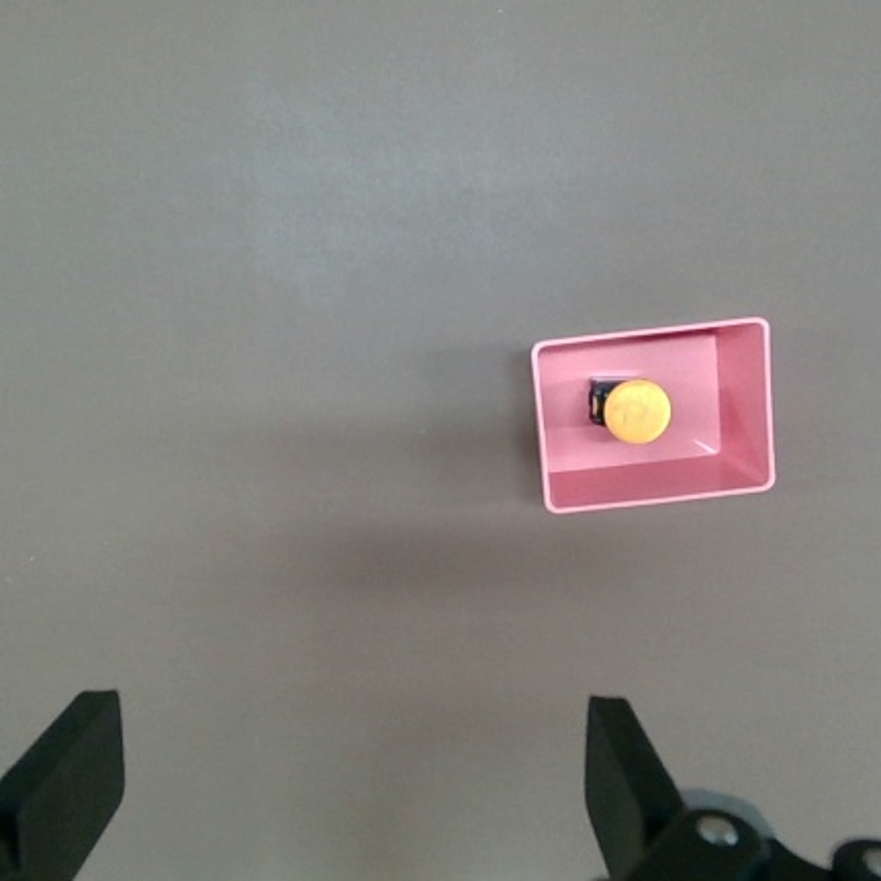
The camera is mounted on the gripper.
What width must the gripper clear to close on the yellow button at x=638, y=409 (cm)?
My estimate is 3.9 cm.
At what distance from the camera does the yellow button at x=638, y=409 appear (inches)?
Estimated at 18.6 in.
